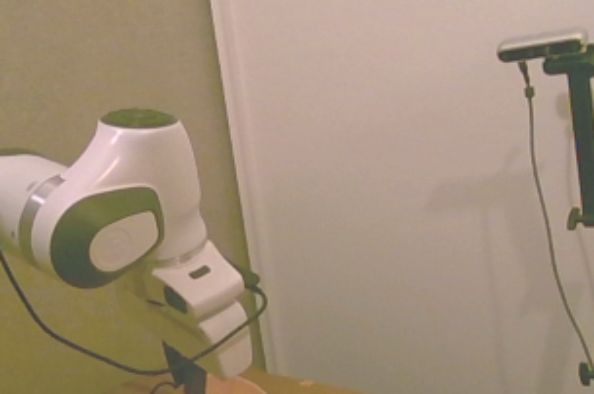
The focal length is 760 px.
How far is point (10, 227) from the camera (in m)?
0.659
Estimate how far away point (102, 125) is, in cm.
67.3
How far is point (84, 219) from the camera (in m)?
0.623
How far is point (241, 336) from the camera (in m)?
0.740
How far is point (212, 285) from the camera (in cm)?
71.9
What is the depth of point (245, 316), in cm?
74.0
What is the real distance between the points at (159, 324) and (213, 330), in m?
0.115
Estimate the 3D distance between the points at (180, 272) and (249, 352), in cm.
10.5
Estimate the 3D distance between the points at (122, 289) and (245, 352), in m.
0.184
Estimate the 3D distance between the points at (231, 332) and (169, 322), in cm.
9.3
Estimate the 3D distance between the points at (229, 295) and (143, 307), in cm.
14.3
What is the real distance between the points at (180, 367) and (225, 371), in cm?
11.2
